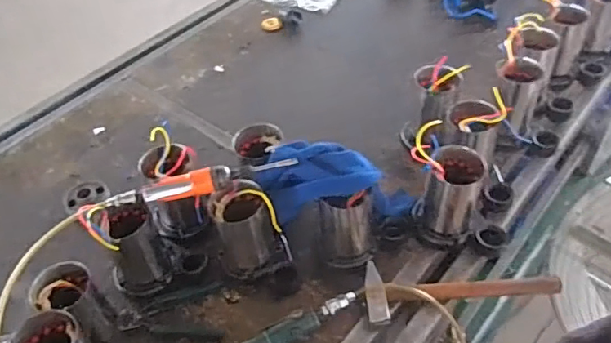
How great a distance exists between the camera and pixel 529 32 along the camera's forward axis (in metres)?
1.130

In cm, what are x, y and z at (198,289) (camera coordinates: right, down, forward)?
(-18.8, 20.9, 92.7)

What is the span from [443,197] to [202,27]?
0.963m

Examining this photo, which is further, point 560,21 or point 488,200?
point 560,21

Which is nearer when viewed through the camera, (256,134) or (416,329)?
(416,329)

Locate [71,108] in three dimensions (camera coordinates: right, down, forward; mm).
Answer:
(-587, -159, 1315)

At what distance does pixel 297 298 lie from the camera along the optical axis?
915 mm

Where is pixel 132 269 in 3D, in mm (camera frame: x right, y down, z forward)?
(-297, 168, 902)

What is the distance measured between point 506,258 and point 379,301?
108.0cm

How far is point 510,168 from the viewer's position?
108.3cm

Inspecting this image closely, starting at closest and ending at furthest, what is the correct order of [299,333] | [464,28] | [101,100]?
[299,333] → [101,100] → [464,28]

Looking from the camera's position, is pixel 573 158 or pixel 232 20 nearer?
pixel 232 20

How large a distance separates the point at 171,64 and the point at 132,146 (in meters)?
0.309

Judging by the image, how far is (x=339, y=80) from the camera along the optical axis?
1.364 metres

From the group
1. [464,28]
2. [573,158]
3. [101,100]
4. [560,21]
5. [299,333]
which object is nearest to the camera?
[299,333]

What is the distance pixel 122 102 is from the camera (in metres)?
1.302

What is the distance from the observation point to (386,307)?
84.7 cm

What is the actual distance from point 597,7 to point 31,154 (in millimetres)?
1354

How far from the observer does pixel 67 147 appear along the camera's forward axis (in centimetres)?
121.3

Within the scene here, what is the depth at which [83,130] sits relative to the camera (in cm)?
124.3

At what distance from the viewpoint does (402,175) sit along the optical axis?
3.691 feet

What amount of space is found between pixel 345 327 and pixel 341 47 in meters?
0.831

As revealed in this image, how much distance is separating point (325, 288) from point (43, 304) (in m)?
0.460
